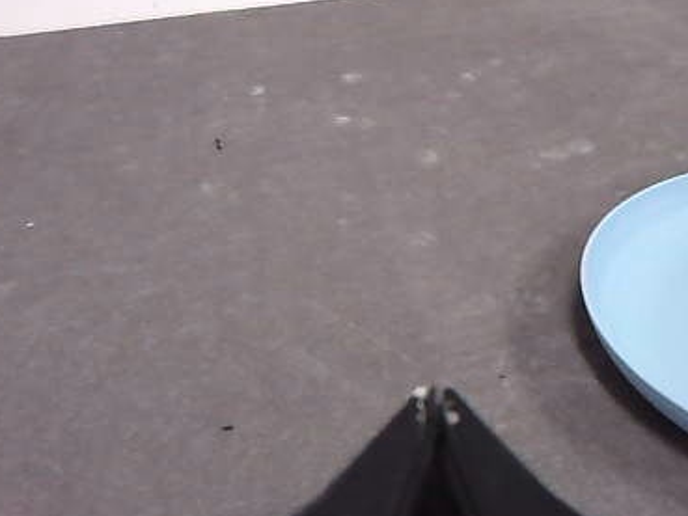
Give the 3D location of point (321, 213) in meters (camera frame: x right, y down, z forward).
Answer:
(-0.011, -0.023, 0.434)

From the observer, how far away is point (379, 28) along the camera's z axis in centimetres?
67.1

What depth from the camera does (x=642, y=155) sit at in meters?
0.453

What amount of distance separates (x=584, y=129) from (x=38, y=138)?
33.5 centimetres

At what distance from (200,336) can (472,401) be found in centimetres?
11.9

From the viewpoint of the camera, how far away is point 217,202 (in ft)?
1.494

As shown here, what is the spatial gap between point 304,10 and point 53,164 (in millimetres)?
300

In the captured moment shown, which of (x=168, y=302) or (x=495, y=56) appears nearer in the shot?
(x=168, y=302)

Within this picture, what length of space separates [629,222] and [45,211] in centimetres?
30.0

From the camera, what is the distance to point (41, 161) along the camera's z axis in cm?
52.1

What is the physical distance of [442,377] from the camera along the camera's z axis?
0.318 metres

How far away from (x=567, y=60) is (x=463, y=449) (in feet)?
1.708

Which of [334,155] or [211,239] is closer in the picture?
[211,239]

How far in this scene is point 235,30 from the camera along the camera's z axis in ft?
2.289

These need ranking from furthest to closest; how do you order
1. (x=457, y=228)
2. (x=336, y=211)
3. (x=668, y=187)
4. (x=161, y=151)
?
(x=161, y=151), (x=336, y=211), (x=457, y=228), (x=668, y=187)

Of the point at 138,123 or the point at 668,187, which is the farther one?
the point at 138,123

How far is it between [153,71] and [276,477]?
42.1cm

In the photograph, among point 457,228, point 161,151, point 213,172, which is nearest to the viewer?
point 457,228

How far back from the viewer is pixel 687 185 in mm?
371

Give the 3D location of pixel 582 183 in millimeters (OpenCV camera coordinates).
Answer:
(125, -39, 434)

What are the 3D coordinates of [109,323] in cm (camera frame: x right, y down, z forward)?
(-9.9, 2.8, 37.4)

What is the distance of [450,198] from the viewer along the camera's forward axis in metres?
0.434

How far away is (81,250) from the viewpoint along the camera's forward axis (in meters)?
0.428
